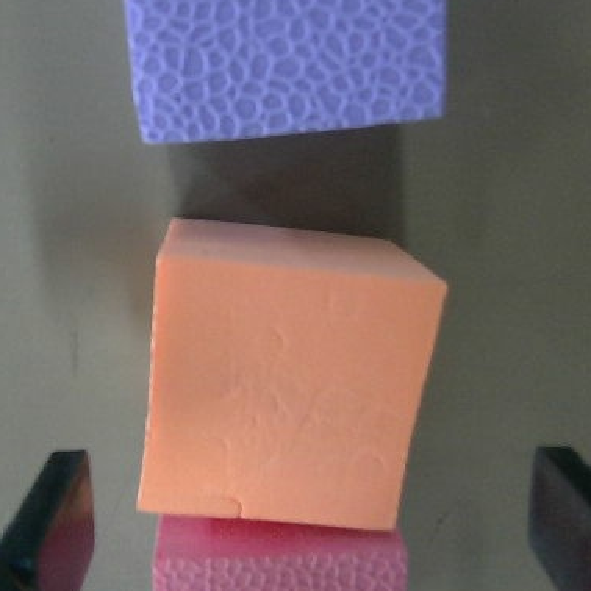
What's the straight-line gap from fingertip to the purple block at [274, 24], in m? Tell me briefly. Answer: The gap between the jaw tips and the purple block at [274, 24] is about 0.091 meters.
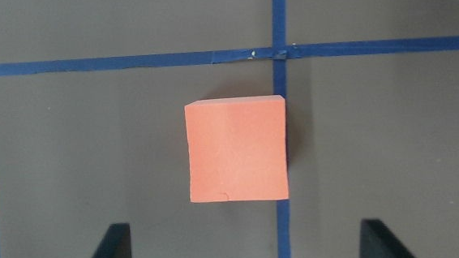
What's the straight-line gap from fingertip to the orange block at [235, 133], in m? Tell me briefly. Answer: The gap between the jaw tips and the orange block at [235, 133] is about 0.073 meters.
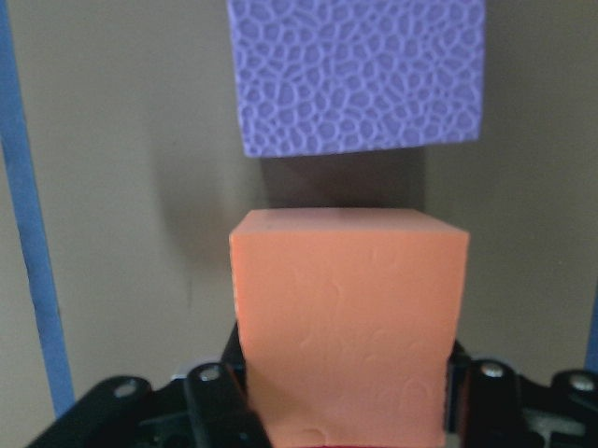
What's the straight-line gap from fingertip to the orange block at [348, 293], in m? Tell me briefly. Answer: The gap between the jaw tips and the orange block at [348, 293] is about 0.047 meters.
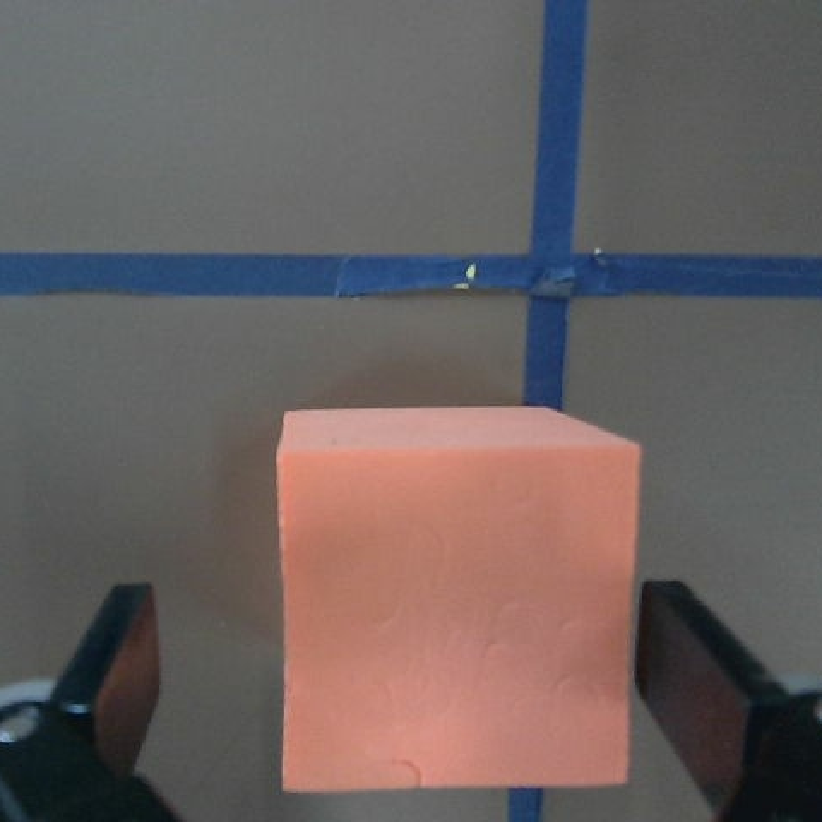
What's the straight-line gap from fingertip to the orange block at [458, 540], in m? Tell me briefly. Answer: The gap between the jaw tips and the orange block at [458, 540] is about 0.029 meters.
